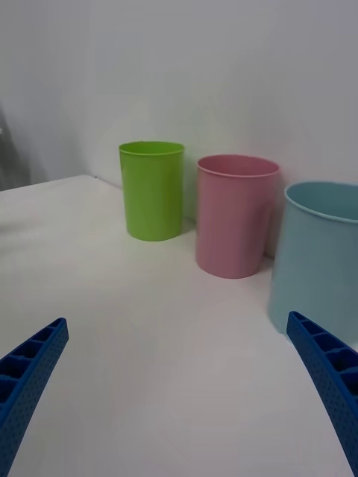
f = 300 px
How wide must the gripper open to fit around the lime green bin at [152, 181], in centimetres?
14.5 cm.
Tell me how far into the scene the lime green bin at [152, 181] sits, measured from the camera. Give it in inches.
26.4 in.
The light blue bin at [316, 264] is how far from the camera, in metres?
0.390 m.
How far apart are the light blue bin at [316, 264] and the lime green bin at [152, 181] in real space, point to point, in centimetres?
40.5 cm.
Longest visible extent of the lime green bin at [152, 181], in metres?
0.265 m.
